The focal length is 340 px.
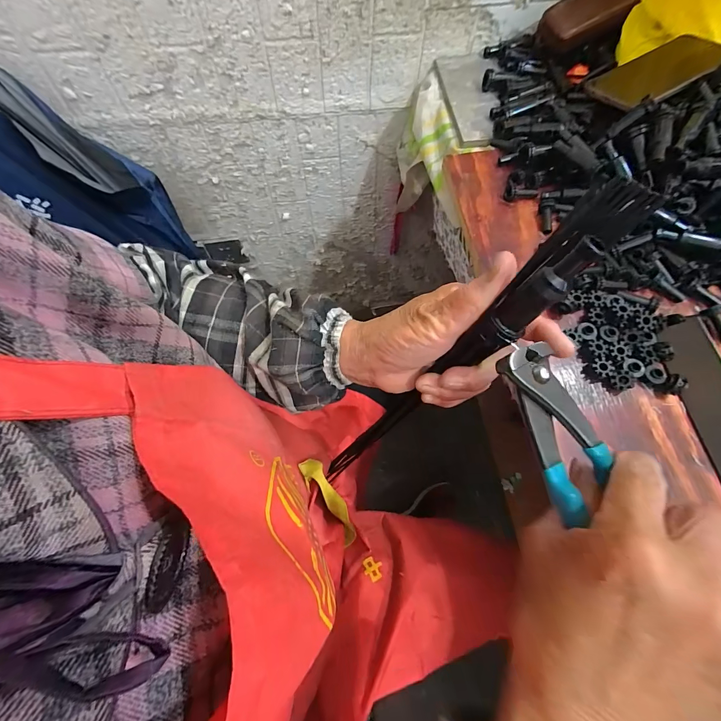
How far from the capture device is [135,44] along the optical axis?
1.580 ft

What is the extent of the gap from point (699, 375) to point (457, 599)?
35.7cm

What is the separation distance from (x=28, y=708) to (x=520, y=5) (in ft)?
2.598

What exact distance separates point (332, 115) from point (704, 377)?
0.645 m

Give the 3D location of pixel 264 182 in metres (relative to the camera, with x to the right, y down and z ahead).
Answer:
(-0.199, -0.369, 0.711)

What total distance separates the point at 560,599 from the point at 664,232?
392 mm

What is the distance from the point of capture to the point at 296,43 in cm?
50.2

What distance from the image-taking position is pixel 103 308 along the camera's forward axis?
6.70 inches

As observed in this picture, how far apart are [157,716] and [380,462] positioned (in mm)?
941

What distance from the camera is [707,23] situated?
1.390ft

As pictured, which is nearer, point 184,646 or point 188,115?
point 184,646

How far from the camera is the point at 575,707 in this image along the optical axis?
5.21 inches

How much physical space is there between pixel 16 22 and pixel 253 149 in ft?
1.046

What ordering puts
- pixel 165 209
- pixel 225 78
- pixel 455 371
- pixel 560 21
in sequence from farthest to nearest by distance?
pixel 165 209
pixel 225 78
pixel 560 21
pixel 455 371

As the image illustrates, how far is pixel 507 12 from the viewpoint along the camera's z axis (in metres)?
0.498

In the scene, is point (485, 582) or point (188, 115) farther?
point (188, 115)

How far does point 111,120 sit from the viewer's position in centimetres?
56.9

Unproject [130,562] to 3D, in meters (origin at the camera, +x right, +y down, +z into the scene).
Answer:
(-0.093, 0.082, 0.139)

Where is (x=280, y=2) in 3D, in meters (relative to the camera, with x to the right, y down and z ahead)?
(-0.107, -0.478, 0.459)

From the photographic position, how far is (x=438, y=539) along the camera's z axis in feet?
1.519

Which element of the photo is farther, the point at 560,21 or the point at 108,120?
the point at 108,120

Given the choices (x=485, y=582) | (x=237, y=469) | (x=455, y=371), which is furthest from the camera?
(x=485, y=582)

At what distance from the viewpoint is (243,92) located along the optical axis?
553mm
